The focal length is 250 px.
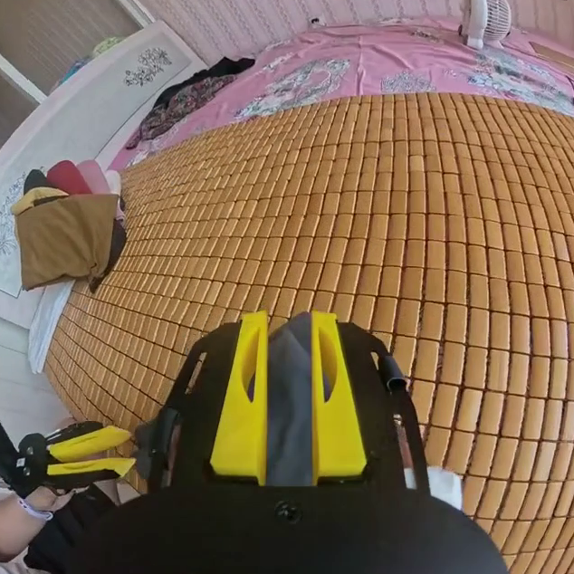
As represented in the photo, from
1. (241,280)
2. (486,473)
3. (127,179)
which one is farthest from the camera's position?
(127,179)

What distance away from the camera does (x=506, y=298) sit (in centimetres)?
20.8

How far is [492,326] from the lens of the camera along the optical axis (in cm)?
20.3

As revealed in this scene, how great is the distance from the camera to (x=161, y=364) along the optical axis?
350mm

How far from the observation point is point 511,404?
0.165m

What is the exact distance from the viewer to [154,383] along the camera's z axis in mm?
341

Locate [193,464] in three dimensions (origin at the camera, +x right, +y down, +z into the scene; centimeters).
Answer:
(-2.5, 4.5, 5.3)

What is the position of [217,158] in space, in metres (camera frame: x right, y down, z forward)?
(-0.168, -0.314, 0.569)

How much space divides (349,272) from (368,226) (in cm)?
7.3

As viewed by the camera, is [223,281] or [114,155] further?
[114,155]

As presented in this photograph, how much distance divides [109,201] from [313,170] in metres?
0.520

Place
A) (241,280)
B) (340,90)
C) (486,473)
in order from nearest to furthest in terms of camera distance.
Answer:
(486,473) < (241,280) < (340,90)

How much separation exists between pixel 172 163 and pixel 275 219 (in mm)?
515

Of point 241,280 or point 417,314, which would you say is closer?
point 417,314

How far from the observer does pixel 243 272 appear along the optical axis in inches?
14.57

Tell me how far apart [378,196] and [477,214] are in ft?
0.443

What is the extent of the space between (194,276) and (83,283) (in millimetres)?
479

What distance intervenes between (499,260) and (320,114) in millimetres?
464

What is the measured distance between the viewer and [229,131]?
630 millimetres

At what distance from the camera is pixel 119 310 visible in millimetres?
456

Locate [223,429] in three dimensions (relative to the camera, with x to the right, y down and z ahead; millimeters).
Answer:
(-18, 40, 63)

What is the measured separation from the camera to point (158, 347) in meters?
0.368
